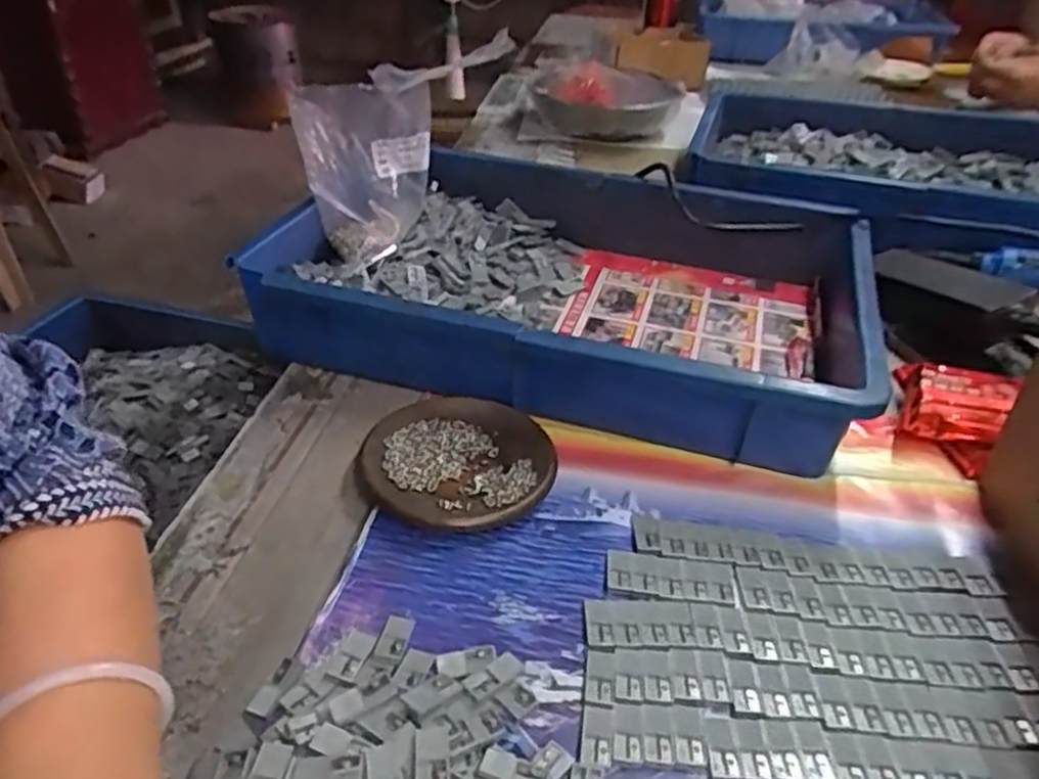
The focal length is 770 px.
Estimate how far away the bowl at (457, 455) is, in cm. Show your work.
Edge pixels: (356, 463), (558, 463)
Actual size ≈ 12.2 cm
Size in the image = 558 − 356 = 202 px
Depth = focal length × actual size / size in the image = 770 × 12.2 / 202 = 46.5 cm
